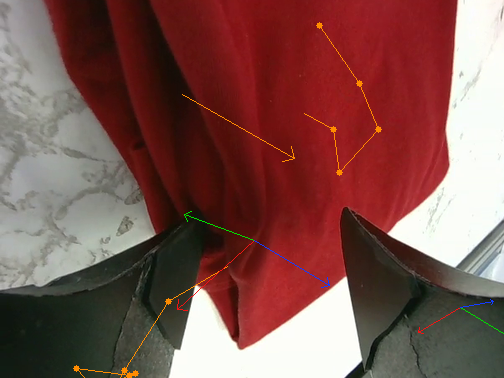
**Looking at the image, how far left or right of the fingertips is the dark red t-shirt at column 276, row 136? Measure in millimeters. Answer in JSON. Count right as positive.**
{"right_mm": 3}

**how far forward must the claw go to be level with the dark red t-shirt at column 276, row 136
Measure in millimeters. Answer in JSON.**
{"estimate_mm": 19}

